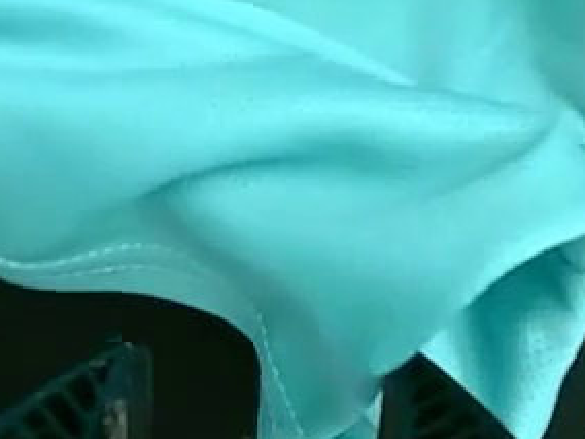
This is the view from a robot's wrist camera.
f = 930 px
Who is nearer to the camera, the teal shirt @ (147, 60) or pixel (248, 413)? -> teal shirt @ (147, 60)
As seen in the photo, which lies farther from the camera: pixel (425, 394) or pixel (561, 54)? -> pixel (561, 54)
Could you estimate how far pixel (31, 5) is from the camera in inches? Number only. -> 5.3
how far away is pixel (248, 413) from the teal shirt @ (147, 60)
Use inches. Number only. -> 3.7
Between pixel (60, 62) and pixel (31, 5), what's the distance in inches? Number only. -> 0.4
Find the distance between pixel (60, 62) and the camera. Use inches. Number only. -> 5.4
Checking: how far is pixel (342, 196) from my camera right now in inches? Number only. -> 5.4
